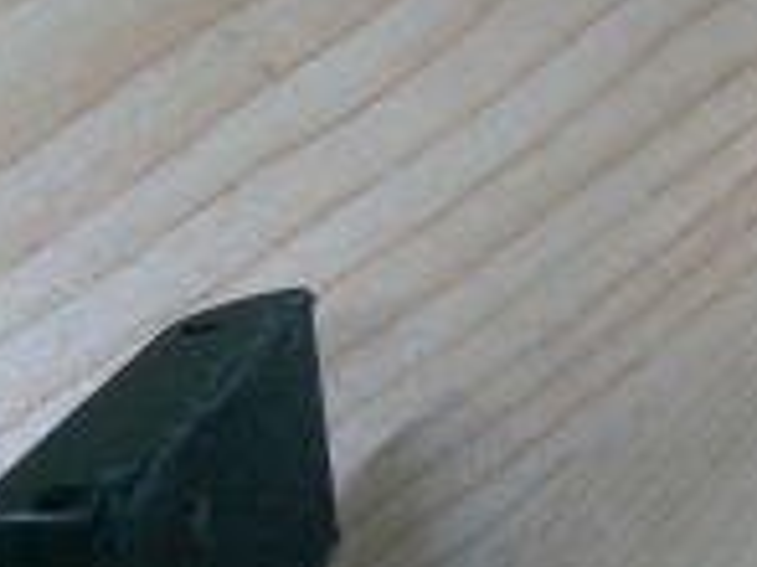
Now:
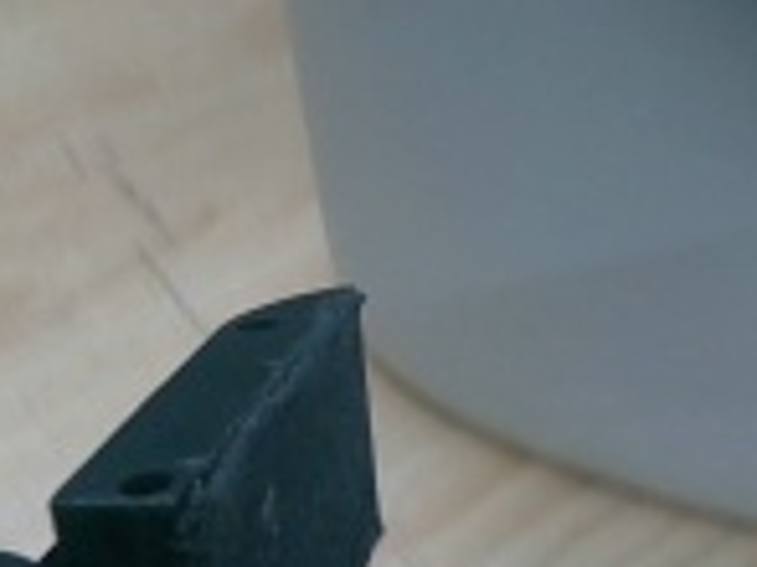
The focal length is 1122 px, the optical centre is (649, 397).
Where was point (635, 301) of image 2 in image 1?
out of view
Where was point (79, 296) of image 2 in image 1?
out of view
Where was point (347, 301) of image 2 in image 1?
on the gripper
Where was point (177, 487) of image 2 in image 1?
on the gripper
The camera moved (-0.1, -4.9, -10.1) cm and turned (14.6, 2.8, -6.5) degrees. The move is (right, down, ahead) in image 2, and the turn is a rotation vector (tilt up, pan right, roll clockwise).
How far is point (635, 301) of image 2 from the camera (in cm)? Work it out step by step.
In image 1: out of view, so can't triangulate
Estimated depth ≈ 20.2 cm
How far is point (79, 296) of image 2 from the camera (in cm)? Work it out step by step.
In image 1: out of view, so can't triangulate
Estimated depth ≈ 26.9 cm
